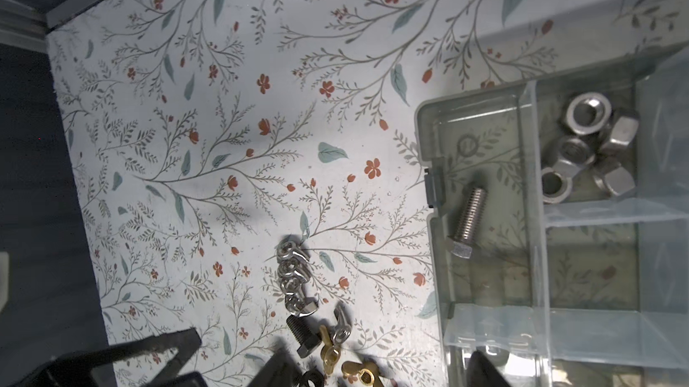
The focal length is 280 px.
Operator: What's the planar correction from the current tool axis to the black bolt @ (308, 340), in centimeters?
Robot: 6.9 centimeters left; 15.1 centimeters down.
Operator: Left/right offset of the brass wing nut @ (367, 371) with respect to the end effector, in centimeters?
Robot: 1.0 centimeters left.
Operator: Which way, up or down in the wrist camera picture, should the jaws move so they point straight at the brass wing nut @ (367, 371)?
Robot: Down.
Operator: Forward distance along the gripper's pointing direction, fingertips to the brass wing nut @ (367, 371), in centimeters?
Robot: 11.3 centimeters.
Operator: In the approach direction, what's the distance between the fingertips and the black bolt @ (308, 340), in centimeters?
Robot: 13.4 centimeters.
